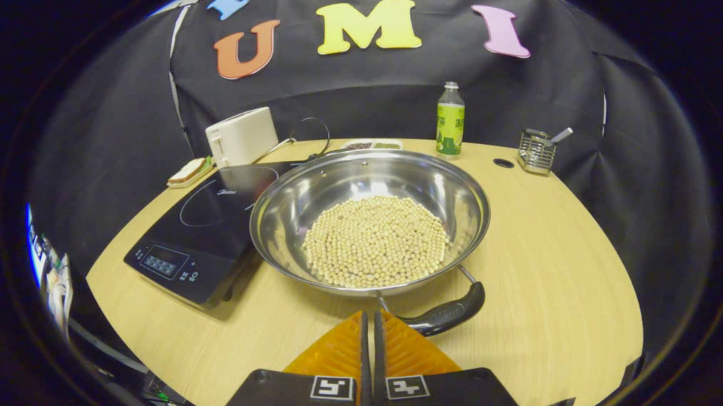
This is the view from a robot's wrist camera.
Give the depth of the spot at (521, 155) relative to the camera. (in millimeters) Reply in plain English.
Roughly 476 mm.
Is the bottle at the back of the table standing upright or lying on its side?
Standing upright
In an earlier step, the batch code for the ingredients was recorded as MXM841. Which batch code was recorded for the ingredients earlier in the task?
Batch code MXM841
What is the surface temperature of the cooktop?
The surface temperature of the cooktop cannot be determined from the photo.
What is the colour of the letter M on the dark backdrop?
The letter M is yellow.
